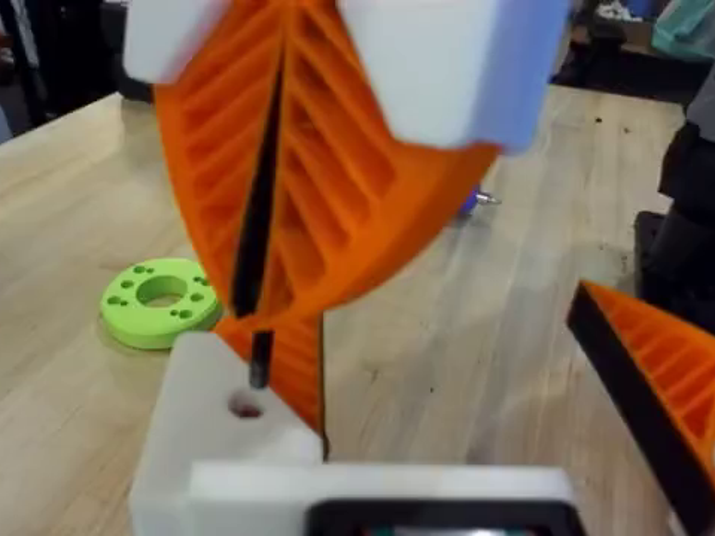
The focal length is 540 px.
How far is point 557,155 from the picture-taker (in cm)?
69.0

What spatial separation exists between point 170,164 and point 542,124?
0.711 meters

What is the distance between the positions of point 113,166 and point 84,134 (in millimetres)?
101

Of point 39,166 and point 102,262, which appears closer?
point 102,262

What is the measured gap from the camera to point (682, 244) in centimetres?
44.2

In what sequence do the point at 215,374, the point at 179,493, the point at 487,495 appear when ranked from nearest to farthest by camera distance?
the point at 487,495 < the point at 179,493 < the point at 215,374

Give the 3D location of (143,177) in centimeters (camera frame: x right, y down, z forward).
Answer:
(-23.3, -9.8, 57.7)

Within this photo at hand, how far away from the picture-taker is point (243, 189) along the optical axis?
14.1 cm

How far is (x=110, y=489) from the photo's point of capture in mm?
294

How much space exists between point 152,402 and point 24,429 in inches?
3.00

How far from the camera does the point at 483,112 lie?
98 millimetres

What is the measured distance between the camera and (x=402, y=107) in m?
0.101

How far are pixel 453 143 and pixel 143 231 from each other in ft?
1.487

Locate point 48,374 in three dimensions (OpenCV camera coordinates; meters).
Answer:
(-0.210, 0.072, 0.354)

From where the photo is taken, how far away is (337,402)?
35.6 cm

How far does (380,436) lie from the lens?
337 mm

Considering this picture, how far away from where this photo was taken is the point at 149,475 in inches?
3.94

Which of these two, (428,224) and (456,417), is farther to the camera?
(456,417)

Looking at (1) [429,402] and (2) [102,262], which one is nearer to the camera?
(1) [429,402]

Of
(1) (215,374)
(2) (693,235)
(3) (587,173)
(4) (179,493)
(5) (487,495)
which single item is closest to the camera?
(5) (487,495)

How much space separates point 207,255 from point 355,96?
6.1cm

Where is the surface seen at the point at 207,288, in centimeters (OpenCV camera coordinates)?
(-11.4, 1.5, 40.5)

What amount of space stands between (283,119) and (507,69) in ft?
0.167
